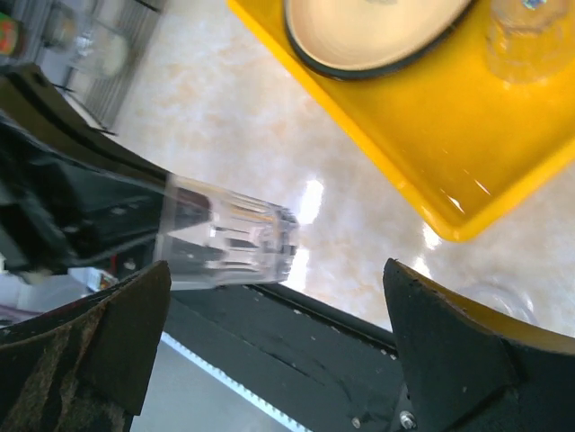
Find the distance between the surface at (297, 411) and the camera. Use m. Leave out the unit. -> 0.381
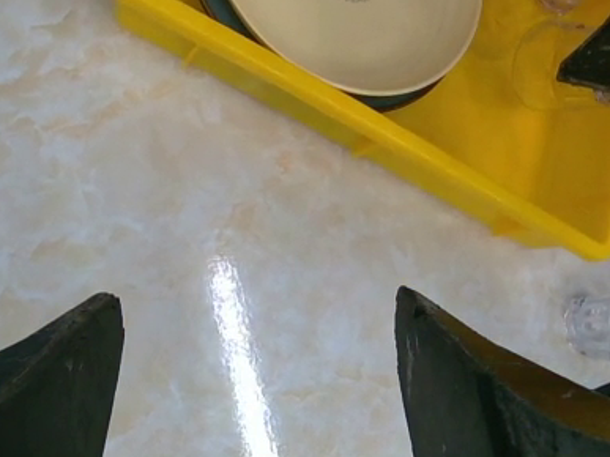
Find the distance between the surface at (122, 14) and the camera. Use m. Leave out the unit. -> 0.346
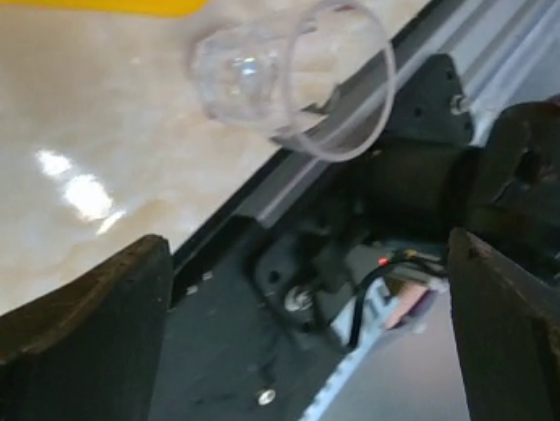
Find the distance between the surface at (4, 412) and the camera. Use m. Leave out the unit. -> 0.073
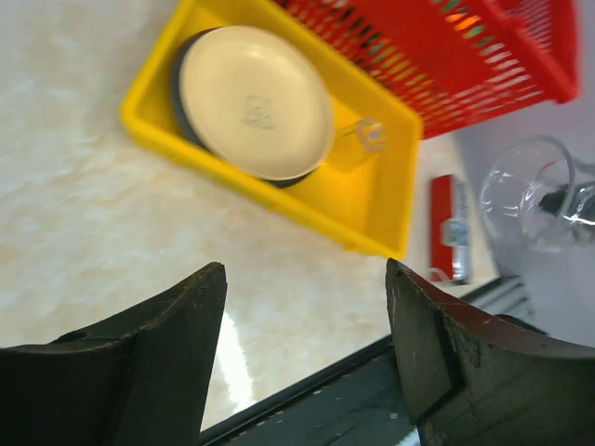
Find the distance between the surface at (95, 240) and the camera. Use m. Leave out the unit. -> 0.343
